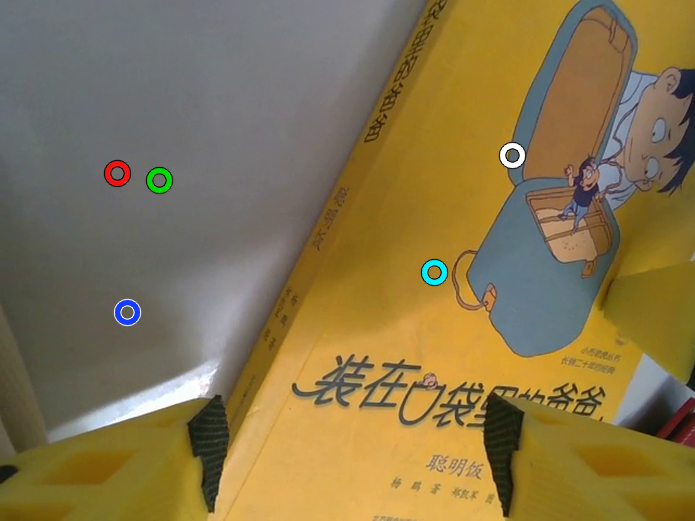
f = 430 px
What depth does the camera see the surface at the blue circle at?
0.091 meters.
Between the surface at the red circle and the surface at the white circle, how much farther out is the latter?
0.031 meters.
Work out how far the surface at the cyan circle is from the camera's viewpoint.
0.115 meters.
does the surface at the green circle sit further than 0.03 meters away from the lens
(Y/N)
Y.
